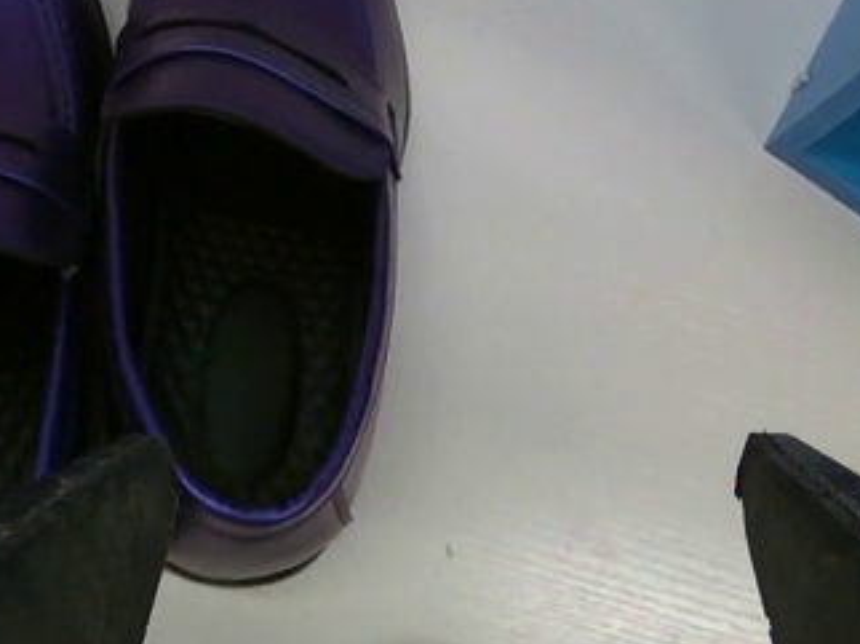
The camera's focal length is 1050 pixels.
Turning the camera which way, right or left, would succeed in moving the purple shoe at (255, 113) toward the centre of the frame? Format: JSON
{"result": "left"}
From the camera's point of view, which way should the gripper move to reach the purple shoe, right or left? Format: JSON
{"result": "left"}
